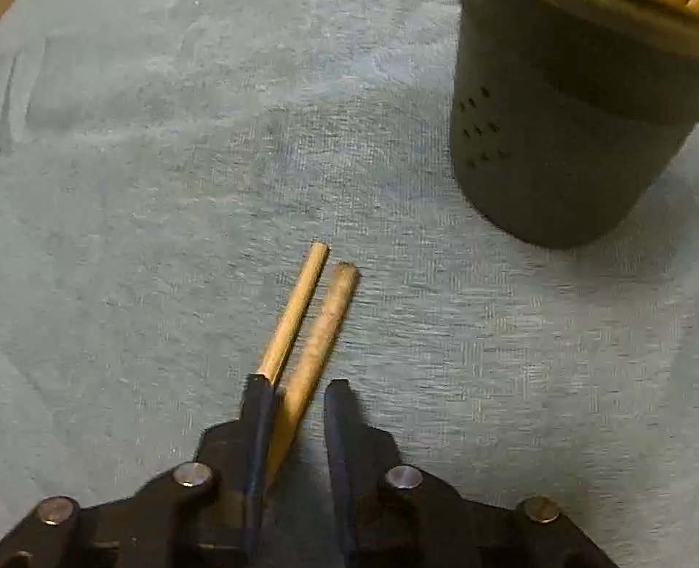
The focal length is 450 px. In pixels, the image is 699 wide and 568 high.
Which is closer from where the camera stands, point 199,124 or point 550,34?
point 550,34

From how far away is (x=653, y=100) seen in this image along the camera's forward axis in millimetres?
69

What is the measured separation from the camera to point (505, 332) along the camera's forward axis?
0.131 m

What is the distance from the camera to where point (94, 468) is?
12.5cm

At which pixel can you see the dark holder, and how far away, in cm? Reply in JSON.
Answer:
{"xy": [570, 109], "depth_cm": 8.1}

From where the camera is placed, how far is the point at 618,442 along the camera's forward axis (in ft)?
0.377

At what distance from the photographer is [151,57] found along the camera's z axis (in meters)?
0.192

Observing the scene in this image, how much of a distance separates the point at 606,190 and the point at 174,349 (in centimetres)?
13.8

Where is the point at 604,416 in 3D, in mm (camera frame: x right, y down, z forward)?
(80, 41, 118)

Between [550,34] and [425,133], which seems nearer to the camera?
[550,34]

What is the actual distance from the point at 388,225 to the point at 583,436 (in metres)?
0.092

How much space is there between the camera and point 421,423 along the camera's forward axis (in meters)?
0.124

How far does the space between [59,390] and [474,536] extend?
14.5 cm

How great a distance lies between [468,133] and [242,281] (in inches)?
3.33

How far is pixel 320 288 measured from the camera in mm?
140

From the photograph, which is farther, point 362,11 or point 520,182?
point 362,11

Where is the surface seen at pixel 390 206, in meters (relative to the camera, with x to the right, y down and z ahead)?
(0.014, -0.026, 0.149)

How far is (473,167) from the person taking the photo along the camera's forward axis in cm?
12.9
